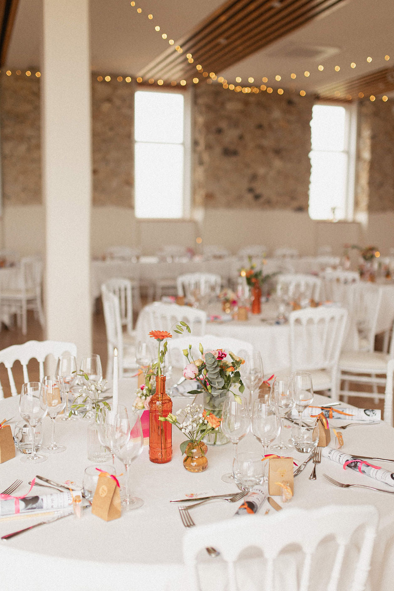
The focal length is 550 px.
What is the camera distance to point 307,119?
37.7 ft

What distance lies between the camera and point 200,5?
655cm

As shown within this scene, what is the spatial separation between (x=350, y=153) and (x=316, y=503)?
1218 centimetres

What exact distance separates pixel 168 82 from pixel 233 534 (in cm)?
1069

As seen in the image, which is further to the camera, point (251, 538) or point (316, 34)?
point (316, 34)

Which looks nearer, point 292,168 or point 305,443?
point 305,443

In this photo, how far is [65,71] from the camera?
150 inches

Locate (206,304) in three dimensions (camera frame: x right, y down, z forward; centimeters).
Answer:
(8, 7, 451)

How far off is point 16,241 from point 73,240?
6475 mm

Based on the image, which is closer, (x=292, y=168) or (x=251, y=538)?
(x=251, y=538)

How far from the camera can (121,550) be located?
1.21 metres

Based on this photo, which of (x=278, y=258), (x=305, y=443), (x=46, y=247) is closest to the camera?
(x=305, y=443)

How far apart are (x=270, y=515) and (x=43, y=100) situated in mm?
3561

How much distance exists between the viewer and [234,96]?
10718 millimetres

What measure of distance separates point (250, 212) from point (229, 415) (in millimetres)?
9967

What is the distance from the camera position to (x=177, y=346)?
2764 mm

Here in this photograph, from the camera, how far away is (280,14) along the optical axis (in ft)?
22.5

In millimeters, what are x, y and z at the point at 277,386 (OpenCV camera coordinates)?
(267, 303, 1818)

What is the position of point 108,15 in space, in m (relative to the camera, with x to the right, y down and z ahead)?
(-1.12, -3.53, 6.96)

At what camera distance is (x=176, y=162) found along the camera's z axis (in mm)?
11267

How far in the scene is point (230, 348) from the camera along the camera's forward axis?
268 centimetres

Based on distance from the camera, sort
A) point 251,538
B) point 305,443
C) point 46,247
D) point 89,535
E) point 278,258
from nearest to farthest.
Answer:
1. point 251,538
2. point 89,535
3. point 305,443
4. point 46,247
5. point 278,258

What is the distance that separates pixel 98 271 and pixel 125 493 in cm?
670
